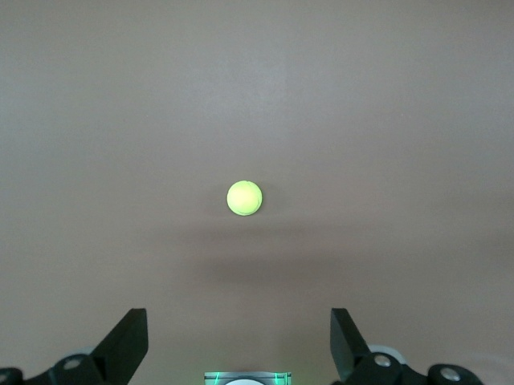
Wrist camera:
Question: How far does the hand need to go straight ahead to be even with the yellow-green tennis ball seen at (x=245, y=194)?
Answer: 40.7 centimeters

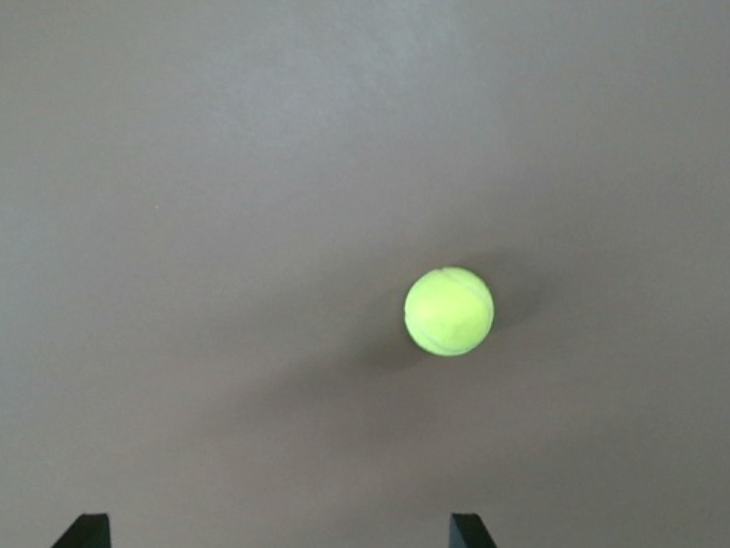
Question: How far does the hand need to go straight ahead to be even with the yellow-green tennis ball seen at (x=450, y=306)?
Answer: 25.0 centimeters

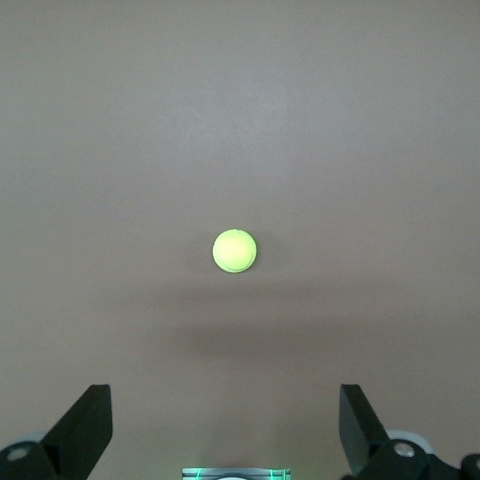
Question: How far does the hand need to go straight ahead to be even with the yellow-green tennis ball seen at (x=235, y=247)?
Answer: 40.9 centimeters

